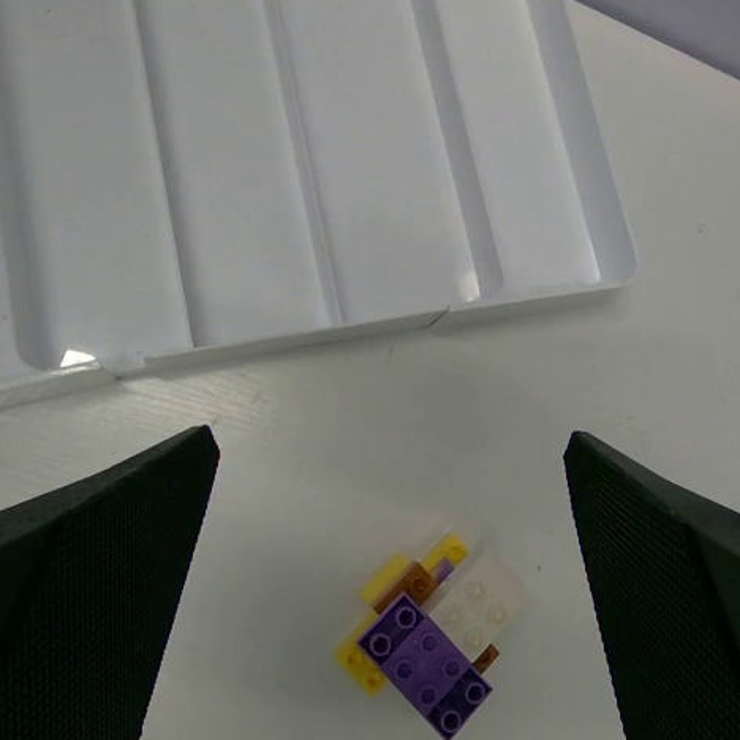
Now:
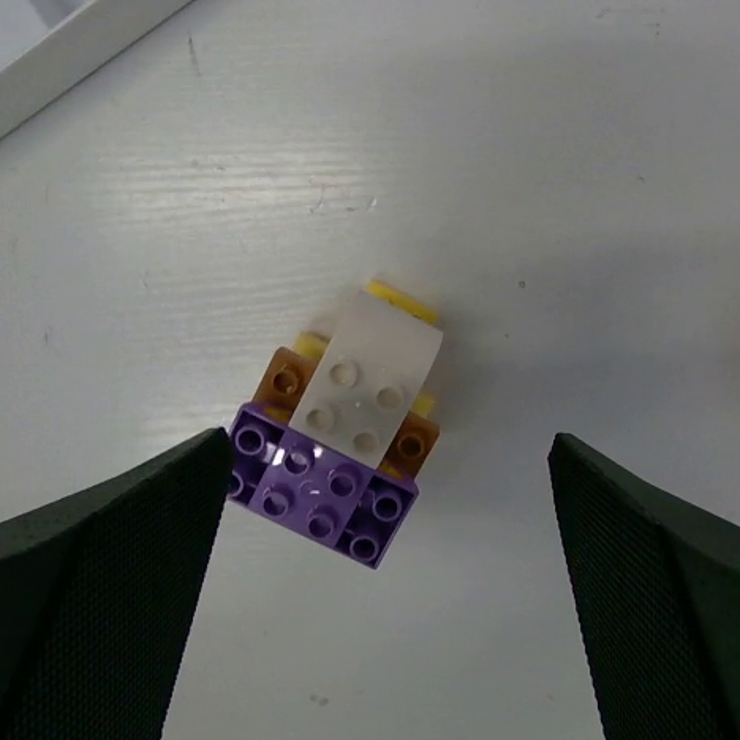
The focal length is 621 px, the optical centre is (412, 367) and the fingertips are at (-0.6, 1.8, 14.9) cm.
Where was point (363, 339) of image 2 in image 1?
[487, 571]
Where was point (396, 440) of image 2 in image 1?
[488, 646]
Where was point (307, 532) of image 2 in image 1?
[418, 698]
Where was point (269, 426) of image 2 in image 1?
[416, 611]
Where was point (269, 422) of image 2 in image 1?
[416, 609]
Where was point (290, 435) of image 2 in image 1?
[427, 622]
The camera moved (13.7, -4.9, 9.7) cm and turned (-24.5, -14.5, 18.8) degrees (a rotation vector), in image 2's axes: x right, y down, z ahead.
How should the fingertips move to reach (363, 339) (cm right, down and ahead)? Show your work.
In image 1: (487, 571)
Lens distortion: small
Corrected for the turn = (487, 571) rotated by (24.5, 14.5, -18.8) degrees = (670, 243)
Disparity in x = 670 - 363 = 307 px
Pixels from centre = 670 - 412 = 258 px
Depth = (focal length * move right - pixels from centre * move ahead) / disparity = (621 * 13.7 - 258 * 9.7) / 307 = (8507.7 - 2502.6) / 307 = 6005.1 / 307 = 19.6 cm
Right of the camera = (x - centre x) * depth / focal length = (363 - 412) * 19.6 / 621 = -1.5 cm
Down from the camera = (y - centre y) * depth / focal length = (339 - 367) * 19.6 / 621 = -0.9 cm
From the fingertips = (right, down, depth) - fingertips = (-1.5, -0.9, 19.6) - (-0.6, 1.8, 14.9) = (-0.9, -2.7, 4.7) cm
Between the fingers? no
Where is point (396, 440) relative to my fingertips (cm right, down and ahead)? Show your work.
In image 1: (488, 646)
Lens distortion: small
Corrected for the turn = (488, 646) rotated by (24.5, 14.5, -18.8) degrees = (687, 312)
Disparity in x = 687 - 396 = 291 px
Pixels from centre = 687 - 412 = 275 px
Depth = (focal length * move right - pixels from centre * move ahead) / disparity = (621 * 13.7 - 275 * 9.7) / 291 = (8507.7 - 2667.5) / 291 = 5840.2 / 291 = 20.1 cm
Right of the camera = (x - centre x) * depth / focal length = (396 - 412) * 20.1 / 621 = -0.5 cm
Down from the camera = (y - centre y) * depth / focal length = (440 - 367) * 20.1 / 621 = 2.4 cm
From the fingertips = (right, down, depth) - fingertips = (-0.5, 2.4, 20.1) - (-0.6, 1.8, 14.9) = (0.1, 0.6, 5.2) cm
Between the fingers? no
